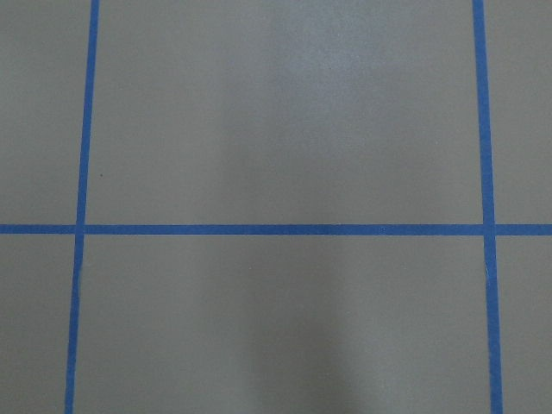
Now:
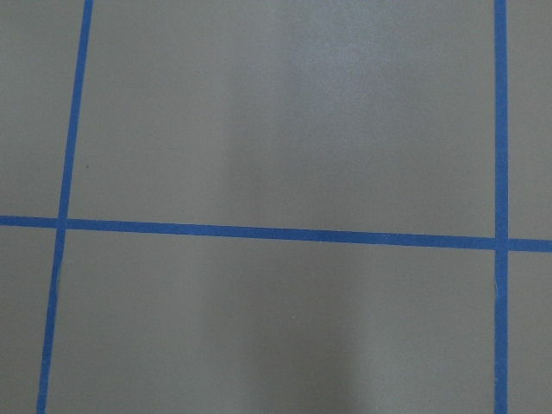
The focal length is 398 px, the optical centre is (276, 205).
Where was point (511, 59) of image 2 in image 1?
[491, 58]
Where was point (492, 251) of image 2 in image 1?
[481, 236]
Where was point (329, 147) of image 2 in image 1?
[326, 147]
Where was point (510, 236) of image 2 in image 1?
[496, 222]
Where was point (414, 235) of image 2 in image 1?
[408, 225]
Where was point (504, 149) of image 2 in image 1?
[487, 142]
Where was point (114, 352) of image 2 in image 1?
[134, 346]
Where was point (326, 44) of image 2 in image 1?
[319, 51]
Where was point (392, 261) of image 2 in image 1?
[389, 250]
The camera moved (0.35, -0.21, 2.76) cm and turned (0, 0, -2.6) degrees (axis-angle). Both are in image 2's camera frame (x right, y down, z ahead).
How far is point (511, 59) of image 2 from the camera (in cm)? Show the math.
Same point in image 1: (491, 58)
Lens distortion: small
With the camera's turn undone = (491, 58) rotated by (0, 0, 2.6) degrees = (497, 68)
Disparity in x = 497 - 511 = -14 px
Pixels from centre = 497 - 276 = 221 px
Depth = (focal length * move right - pixels from centre * move ahead) / disparity = (398 * 0.35 - 221 * 2.76) / (-14) = (139.3 - 609.96) / (-14) = -470.66 / (-14) = 33.6 cm
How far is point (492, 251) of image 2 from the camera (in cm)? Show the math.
Same point in image 1: (481, 236)
Lens distortion: small
With the camera's turn undone = (481, 236) rotated by (0, 0, 2.6) degrees = (479, 245)
Disparity in x = 479 - 492 = -13 px
Pixels from centre = 479 - 276 = 203 px
Depth = (focal length * move right - pixels from centre * move ahead) / disparity = (398 * 0.35 - 203 * 2.76) / (-13) = (139.3 - 560.28) / (-13) = -420.98 / (-13) = 32.4 cm
